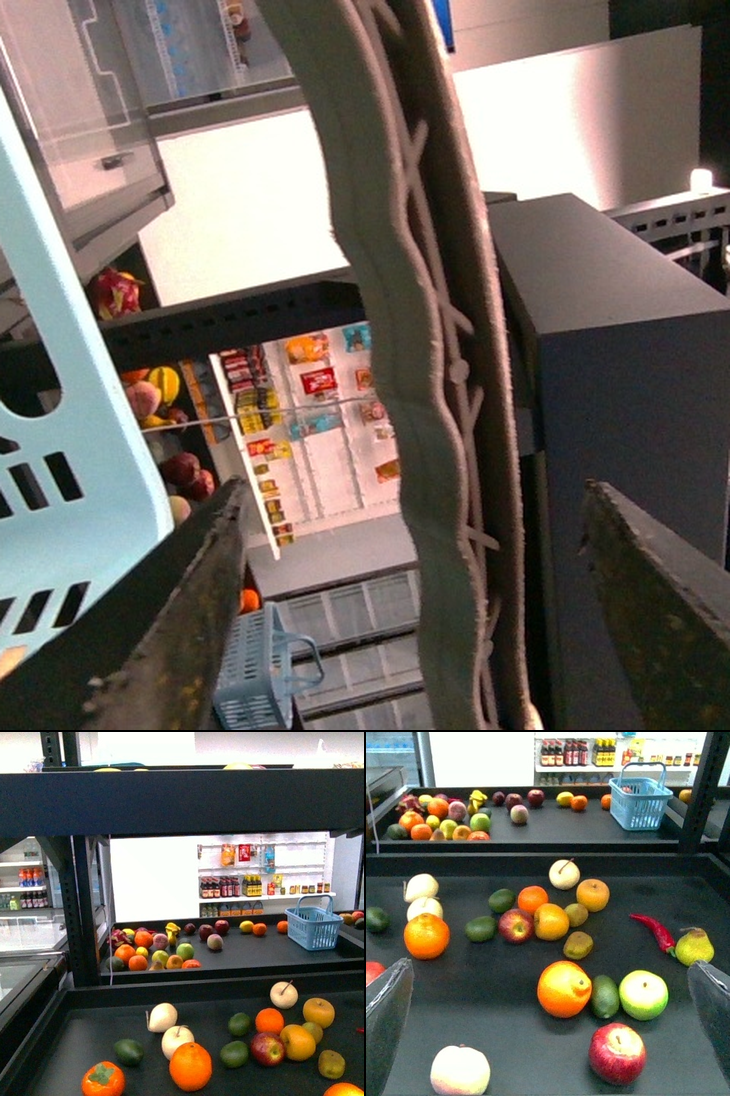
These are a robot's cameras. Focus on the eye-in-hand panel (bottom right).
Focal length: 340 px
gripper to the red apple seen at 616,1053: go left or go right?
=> right
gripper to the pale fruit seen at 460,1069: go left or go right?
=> left
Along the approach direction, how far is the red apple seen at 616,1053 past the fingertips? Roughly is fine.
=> 0.22 m
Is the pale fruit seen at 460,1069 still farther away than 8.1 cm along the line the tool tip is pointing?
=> yep
